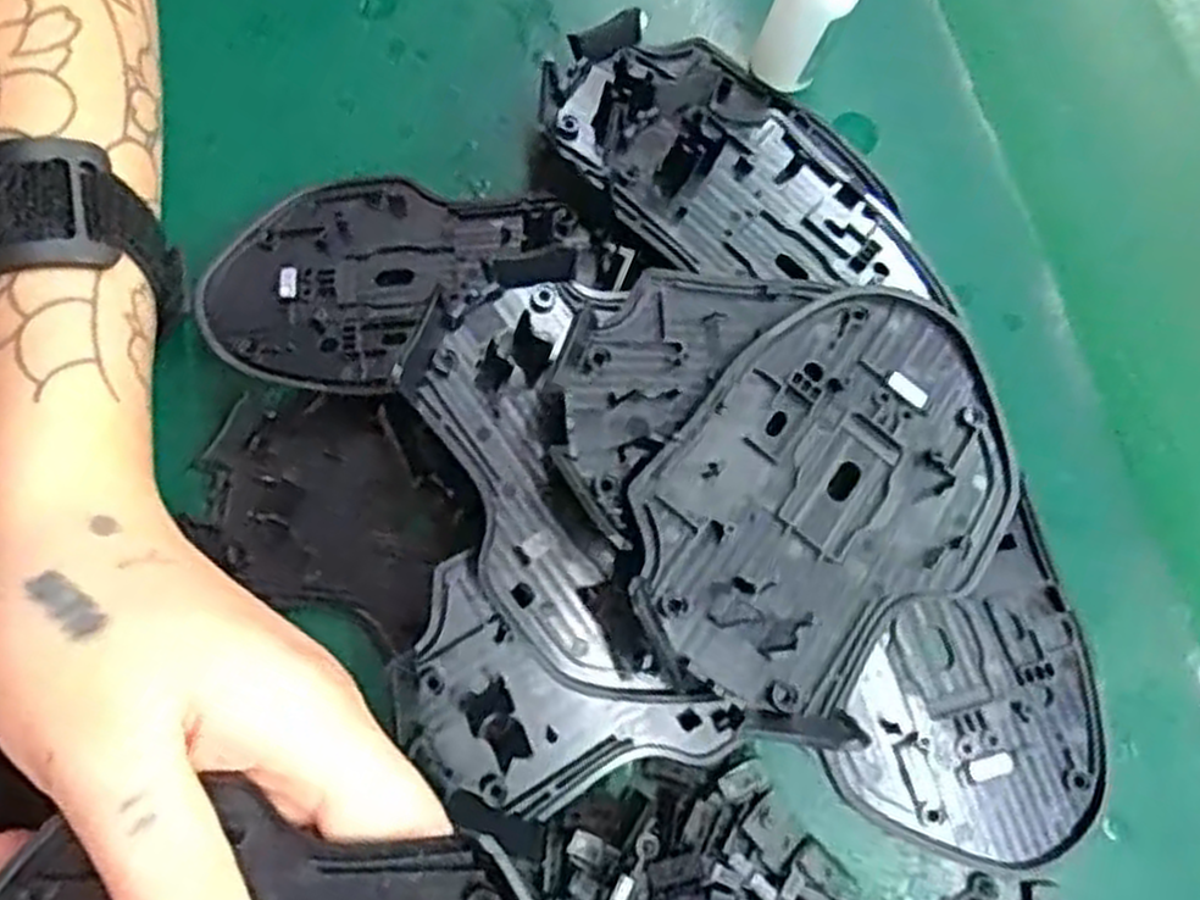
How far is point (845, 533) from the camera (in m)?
0.231
